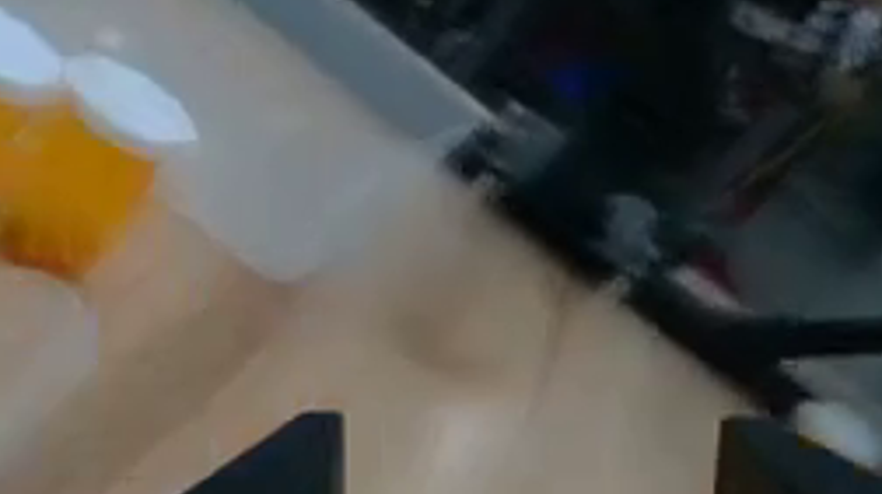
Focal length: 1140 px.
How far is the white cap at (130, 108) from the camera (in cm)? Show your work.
Physical size ~ 4.4 cm
Edges: (66, 70), (189, 144)
Size in the image = sqrt((189 - 66)**2 + (144 - 70)**2) = 144 px
Depth = focal length * physical size / size in the image = 1140 * 4.4 / 144 = 34.8 cm
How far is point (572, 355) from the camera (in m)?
0.625
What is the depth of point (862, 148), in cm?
481.9
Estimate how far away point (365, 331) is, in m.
0.496
